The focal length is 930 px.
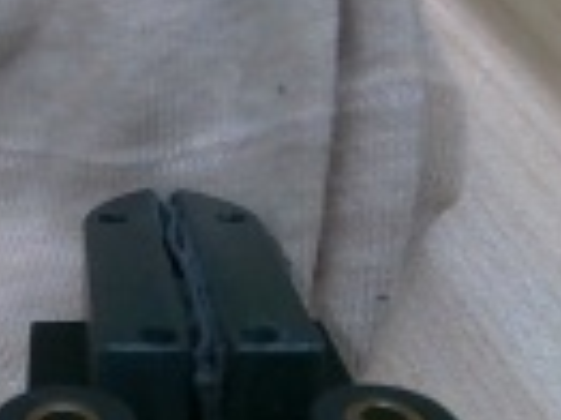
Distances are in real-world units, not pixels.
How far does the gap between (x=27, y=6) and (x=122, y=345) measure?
0.124ft

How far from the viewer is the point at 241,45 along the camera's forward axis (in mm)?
90

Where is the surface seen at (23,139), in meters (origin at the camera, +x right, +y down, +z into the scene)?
(-0.026, -0.007, 0.091)

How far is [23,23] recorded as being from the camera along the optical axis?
0.09 m

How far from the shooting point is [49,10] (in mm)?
88

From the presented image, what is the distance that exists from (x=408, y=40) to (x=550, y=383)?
49mm

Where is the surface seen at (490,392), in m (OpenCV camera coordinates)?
(0.024, 0.022, 0.119)

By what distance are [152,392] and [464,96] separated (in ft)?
0.26

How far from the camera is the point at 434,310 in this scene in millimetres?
123

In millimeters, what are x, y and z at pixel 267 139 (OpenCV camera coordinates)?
(-2, -7, 92)

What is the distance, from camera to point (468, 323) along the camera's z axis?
0.12m

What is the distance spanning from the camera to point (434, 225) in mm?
127

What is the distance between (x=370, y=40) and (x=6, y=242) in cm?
4.1

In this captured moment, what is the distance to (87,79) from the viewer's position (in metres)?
0.09

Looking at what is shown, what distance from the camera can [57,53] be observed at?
8.9cm

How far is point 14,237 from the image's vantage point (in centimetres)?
9.3
